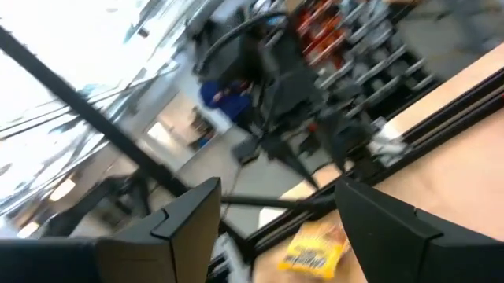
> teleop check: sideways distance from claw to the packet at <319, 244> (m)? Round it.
0.11 metres right, more or less.
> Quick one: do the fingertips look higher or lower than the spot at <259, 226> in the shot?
The fingertips are higher in the shot.
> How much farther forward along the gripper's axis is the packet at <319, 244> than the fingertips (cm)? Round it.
28 centimetres along the approach axis.
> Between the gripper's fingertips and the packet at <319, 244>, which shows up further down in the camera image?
The packet at <319, 244> is further down in the camera image.
